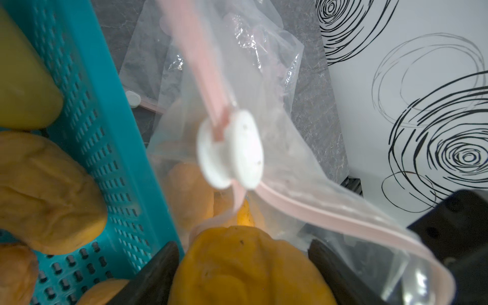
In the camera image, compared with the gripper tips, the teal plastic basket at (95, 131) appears higher.
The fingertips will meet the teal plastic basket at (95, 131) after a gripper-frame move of 10 cm left, 5 cm up and 4 cm forward.
